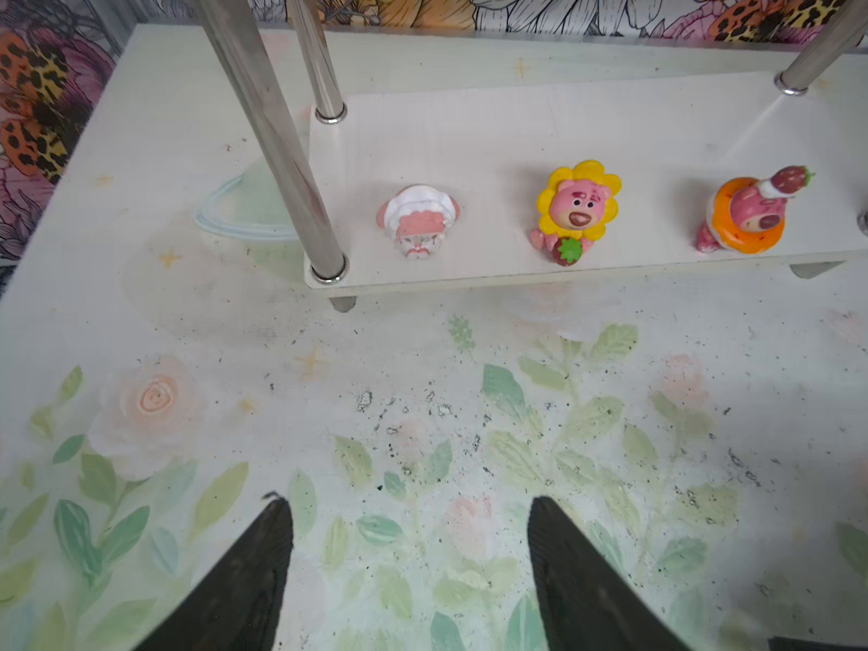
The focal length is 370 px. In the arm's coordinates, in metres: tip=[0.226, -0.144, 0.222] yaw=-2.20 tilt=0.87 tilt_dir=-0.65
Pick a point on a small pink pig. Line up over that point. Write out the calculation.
Small pink pig: at (416, 215)
Going straight down, the gripper lands at: (402, 496)
Gap right in the picture ≈ 0.008 m
Gap up in the picture ≈ 0.164 m
Picture right, in the arm's axes = (cos(yaw), sin(yaw)) = (cos(-2.20), sin(-2.20)) = (-0.589, -0.808)
Picture up, in the arm's axes = (-sin(yaw), cos(yaw)) = (0.808, -0.589)
Move = gap right × picture right + gap up × picture up = 0.008 × (-0.589, -0.808) + 0.164 × (0.808, -0.589) = (0.128, -0.103) m
Target = tip + move = (0.226, -0.144) + (0.128, -0.103) = (0.354, -0.247) m
Distance to move = √(0.128² + (-0.103)²) = 0.164 m
Lined up to begin with (within 0.02 m)? 0.164 ≥ 0.02, so no
